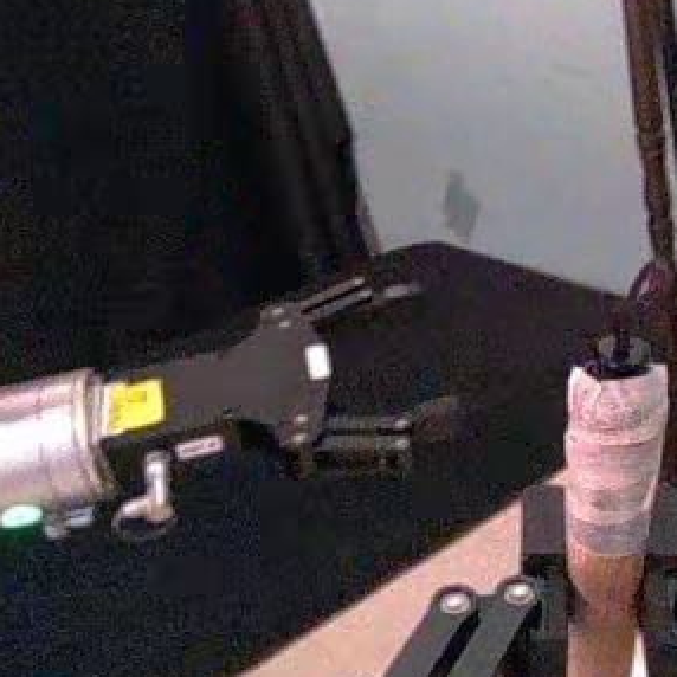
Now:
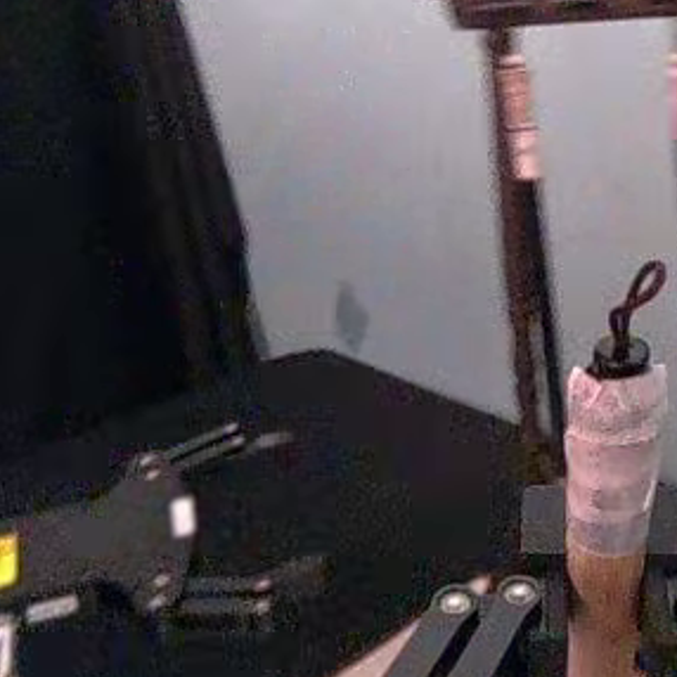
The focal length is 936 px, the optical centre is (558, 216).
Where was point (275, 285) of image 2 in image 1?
[384, 182]
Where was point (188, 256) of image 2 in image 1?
[297, 157]
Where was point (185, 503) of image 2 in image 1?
[319, 349]
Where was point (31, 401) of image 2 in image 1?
[159, 300]
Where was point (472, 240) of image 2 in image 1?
[583, 113]
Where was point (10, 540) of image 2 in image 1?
[155, 384]
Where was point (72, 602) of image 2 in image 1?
[217, 441]
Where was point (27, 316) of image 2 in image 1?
[149, 218]
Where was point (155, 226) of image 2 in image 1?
[264, 127]
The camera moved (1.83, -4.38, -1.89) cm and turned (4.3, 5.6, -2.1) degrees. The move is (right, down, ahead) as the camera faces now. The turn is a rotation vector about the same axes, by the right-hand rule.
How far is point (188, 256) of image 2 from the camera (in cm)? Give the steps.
In image 1: (297, 157)
Lens distortion: small
Without the rotation = (297, 157) rotated by (-4.3, -5.6, 2.1) degrees = (197, 215)
Parallax in y = 215 − 256 = -41 px
Pixels from centre = 215 − 216 = -1 px
Depth = (focal length × move down − pixels from centre × move ahead) ÷ parallax = (936 × (-4.38) − (-1) × (-1.89)) ÷ (-41) = (-4099.68 − 1.89) ÷ (-41) = -4101.57 ÷ (-41) = 100.0 cm
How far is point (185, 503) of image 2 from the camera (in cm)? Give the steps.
In image 1: (319, 349)
Lens distortion: small
Without the rotation = (319, 349) rotated by (-4.3, -5.6, 2.1) degrees = (208, 416)
Parallax in y = 416 − 503 = -87 px
Pixels from centre = 416 − 216 = 200 px
Depth = (focal length × move down − pixels from centre × move ahead) ÷ parallax = (936 × (-4.38) − 200 × (-1.89)) ÷ (-87) = (-4099.68 − (-378)) ÷ (-87) = -3721.68 ÷ (-87) = 42.8 cm
